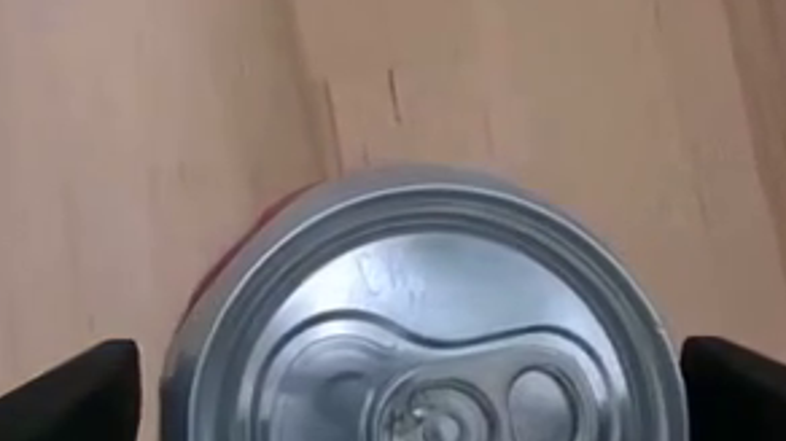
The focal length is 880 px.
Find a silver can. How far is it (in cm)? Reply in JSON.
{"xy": [426, 393], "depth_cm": 9.5}
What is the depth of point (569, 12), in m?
0.229
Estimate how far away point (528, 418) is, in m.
0.096
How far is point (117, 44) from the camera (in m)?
0.222
